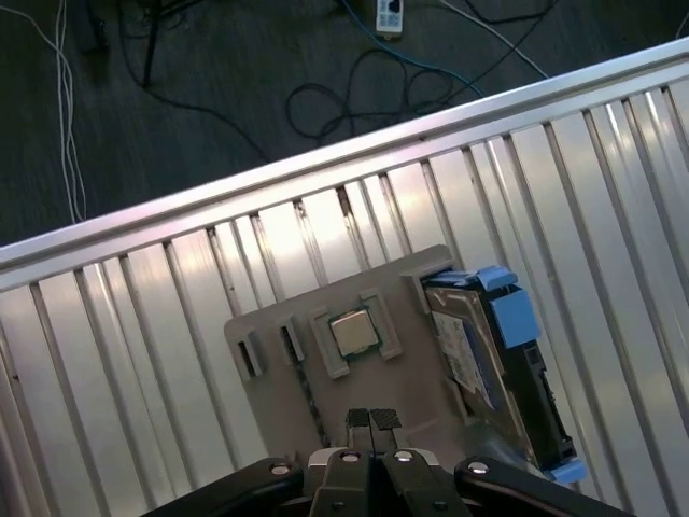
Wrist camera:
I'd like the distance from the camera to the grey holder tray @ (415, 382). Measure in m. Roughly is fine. Approximately 0.4 m
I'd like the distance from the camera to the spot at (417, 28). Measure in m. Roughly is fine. Approximately 1.2 m
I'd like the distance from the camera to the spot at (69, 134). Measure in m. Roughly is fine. Approximately 1.2 m
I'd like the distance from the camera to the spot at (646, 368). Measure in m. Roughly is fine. Approximately 0.4 m
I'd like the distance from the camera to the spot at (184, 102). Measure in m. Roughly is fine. Approximately 1.2 m
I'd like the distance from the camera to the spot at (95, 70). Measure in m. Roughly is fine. Approximately 1.2 m
